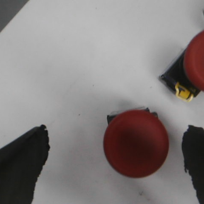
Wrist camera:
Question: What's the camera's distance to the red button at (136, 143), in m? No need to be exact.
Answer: About 0.12 meters

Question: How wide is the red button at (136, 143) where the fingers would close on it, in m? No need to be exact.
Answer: About 0.04 meters

